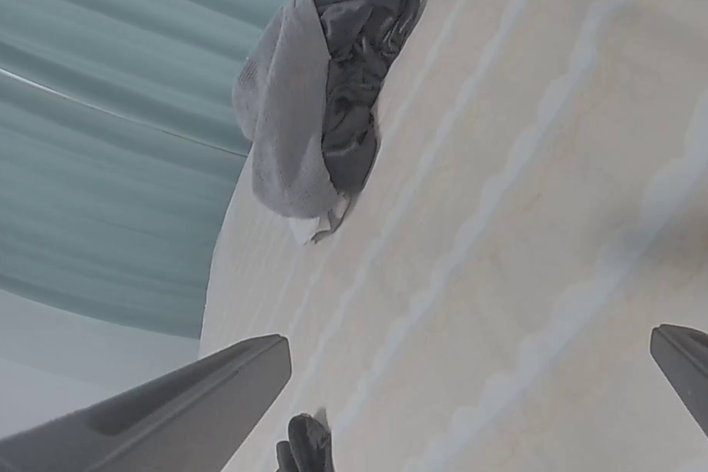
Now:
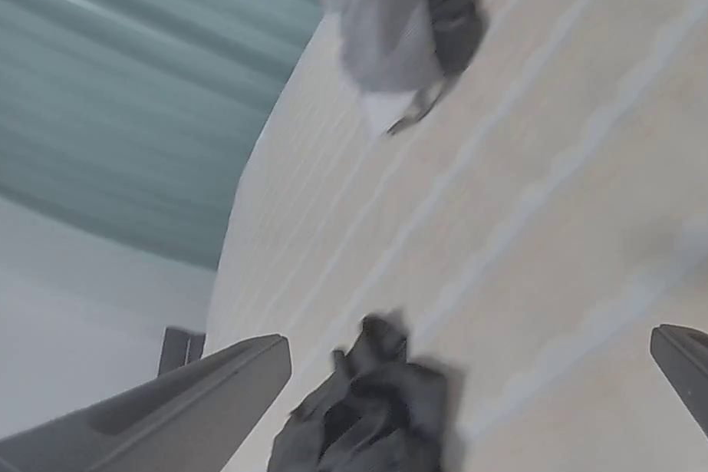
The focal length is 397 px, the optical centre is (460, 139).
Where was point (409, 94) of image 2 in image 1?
[316, 217]
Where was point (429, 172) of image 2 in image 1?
[340, 285]
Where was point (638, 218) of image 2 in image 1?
[466, 366]
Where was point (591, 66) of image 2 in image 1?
[442, 210]
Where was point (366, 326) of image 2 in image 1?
[298, 423]
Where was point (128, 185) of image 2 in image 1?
[108, 261]
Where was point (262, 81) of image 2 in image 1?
[229, 151]
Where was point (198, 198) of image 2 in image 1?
[178, 269]
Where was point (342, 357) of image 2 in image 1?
[285, 449]
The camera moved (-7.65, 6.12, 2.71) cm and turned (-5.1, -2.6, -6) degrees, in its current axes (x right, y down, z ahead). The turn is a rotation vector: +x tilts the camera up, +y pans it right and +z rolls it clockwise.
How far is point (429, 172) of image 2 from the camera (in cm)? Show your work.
Match in image 1: (340, 285)
Lens distortion: too large to triangulate
Depth ≈ 31.6 cm
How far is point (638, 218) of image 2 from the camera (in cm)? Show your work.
Match in image 1: (466, 366)
Lens distortion: too large to triangulate
Depth ≈ 16.2 cm
